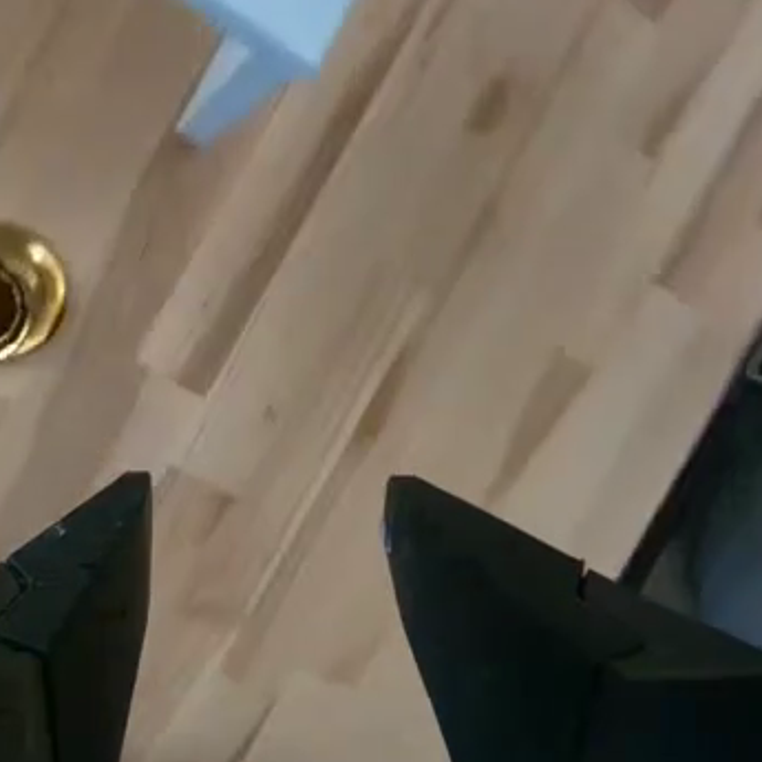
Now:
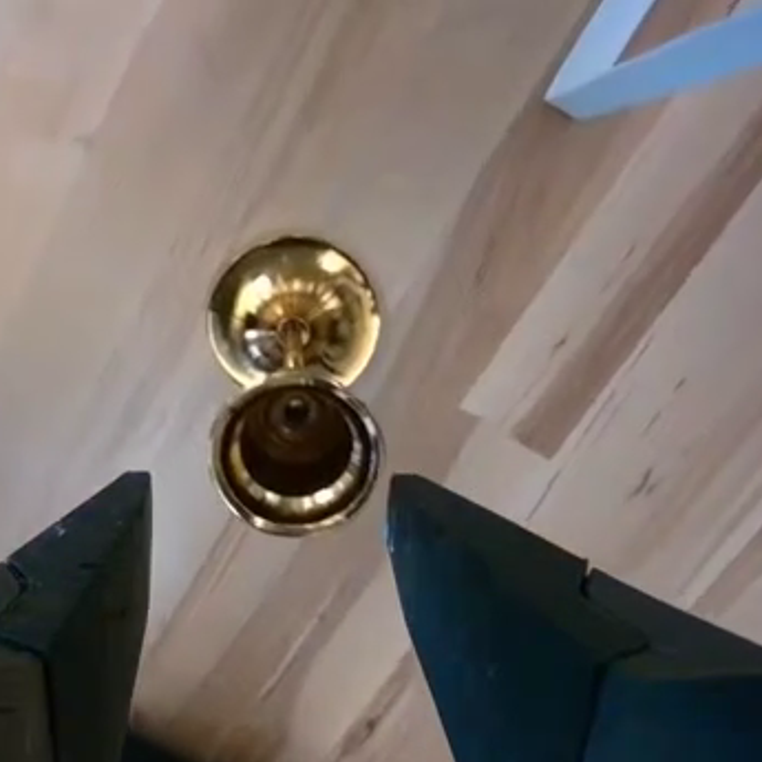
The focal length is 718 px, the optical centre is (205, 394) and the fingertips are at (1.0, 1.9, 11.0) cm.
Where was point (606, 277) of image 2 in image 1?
[230, 258]
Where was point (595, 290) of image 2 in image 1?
[223, 268]
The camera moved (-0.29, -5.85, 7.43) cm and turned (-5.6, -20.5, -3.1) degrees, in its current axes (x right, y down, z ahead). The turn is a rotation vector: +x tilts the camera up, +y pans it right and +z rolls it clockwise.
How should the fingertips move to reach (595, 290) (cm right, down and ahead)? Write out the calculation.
Match in image 1: (223, 268)
Lens distortion: small
Without the rotation = (223, 268) rotated by (5.6, 20.5, 3.1) degrees = (508, 189)
Disparity in y = 189 - 290 = -101 px
Pixels from centre = 189 - 394 = -205 px
Depth = (focal length * move down - pixels from centre * move ahead) / disparity = (718 * (-5.85) - (-205) * 7.43) / (-101) = (-4200.3 - (-1523.15)) / (-101) = -2677.15 / (-101) = 26.5 cm
Right of the camera = (x - centre x) * depth / focal length = (595 - 205) * 26.5 / 718 = 14.4 cm
Down from the camera = (y - centre y) * depth / focal length = (290 - 394) * 26.5 / 718 = -3.8 cm
Offset = (right, down, depth) - fingertips = (14.4, -3.8, 26.5) - (1.0, 1.9, 11.0) = (13.4, -5.7, 15.5) cm
Between the fingers? no
